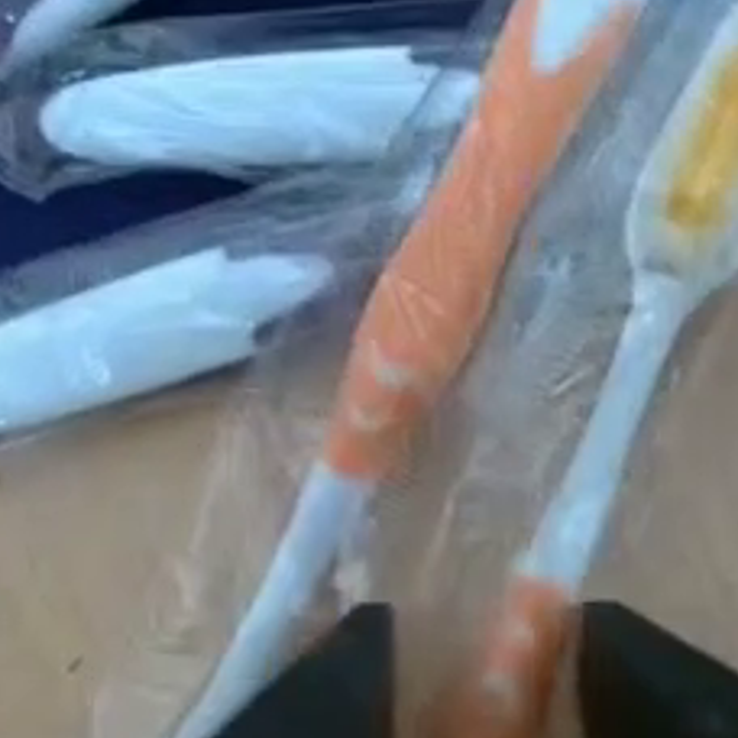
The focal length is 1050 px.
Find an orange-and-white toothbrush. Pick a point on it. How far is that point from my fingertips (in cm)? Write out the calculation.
Where the fingertips would meet: pixel (480, 642), depth ~ 10.9 cm
Orange-and-white toothbrush: pixel (564, 17), depth ~ 11.3 cm
Ahead = object depth - fingertip depth = 11.3 - 10.9 = 0.4 cm
Right of the fingertips ~ 1.0 cm
Down from the fingertips ~ -6.7 cm
Distance = sqrt(ahead**2 + right**2 + down**2) = sqrt(0.4**2 + 1.0**2 + (-6.7)**2) = 6.8 cm
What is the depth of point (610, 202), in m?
0.12
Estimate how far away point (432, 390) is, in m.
0.12
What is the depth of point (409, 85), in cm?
13.2
